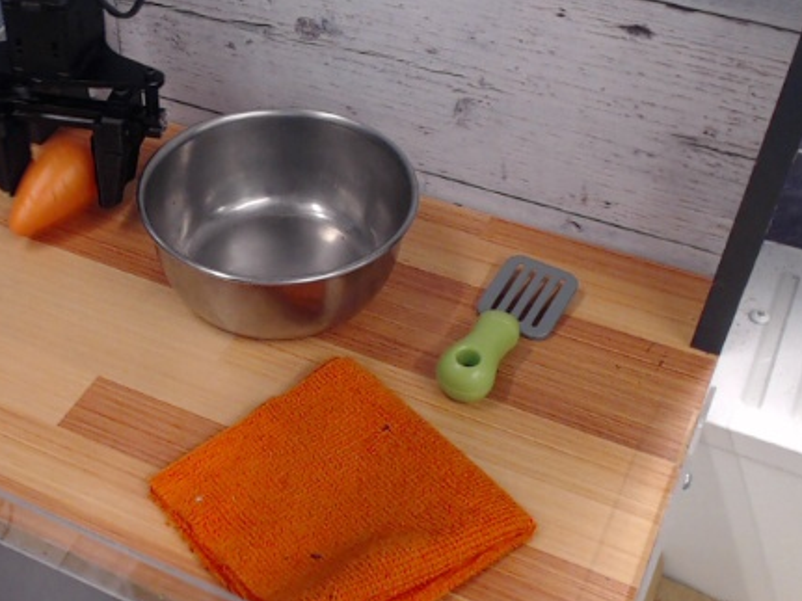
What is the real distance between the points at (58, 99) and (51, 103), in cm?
0.4
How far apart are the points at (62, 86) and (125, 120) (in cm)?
3.1
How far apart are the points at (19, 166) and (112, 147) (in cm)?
6.6
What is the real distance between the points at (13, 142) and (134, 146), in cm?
5.8
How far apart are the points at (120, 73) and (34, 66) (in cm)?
3.7
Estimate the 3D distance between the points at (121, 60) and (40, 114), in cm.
4.5
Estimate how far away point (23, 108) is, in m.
0.511
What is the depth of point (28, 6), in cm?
46.7
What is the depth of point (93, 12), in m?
0.499
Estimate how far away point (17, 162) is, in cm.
54.2
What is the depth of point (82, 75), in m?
0.491
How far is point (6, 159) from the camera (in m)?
0.528
